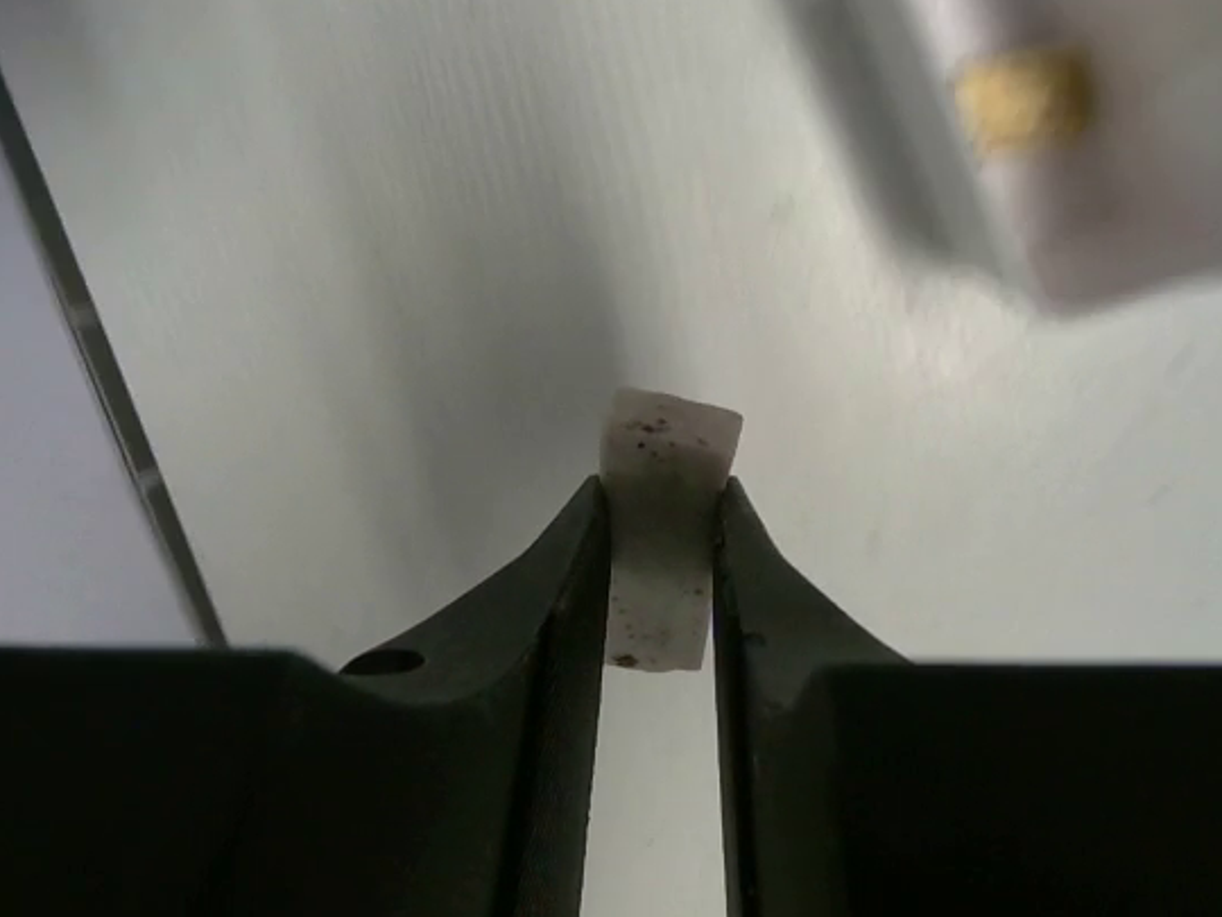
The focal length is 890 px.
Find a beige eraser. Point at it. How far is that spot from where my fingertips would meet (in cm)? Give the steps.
Where the fingertips would meet: pixel (664, 497), depth ≈ 14.9 cm
Beige eraser: pixel (1023, 98), depth ≈ 22.2 cm
Ahead = object depth - fingertip depth = 22.2 - 14.9 = 7.3 cm
Right of the fingertips ≈ 8.7 cm
Down from the fingertips ≈ -9.2 cm
Distance = √(ahead² + right² + down²) = √(7.3² + 8.7² + (-9.2)²) = 14.6 cm
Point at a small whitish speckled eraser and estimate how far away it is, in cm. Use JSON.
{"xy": [670, 440], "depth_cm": 13.5}
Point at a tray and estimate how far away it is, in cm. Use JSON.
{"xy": [1155, 204], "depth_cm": 22.7}
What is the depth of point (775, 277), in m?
0.24
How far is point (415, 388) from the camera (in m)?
0.26
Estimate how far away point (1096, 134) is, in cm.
22.8
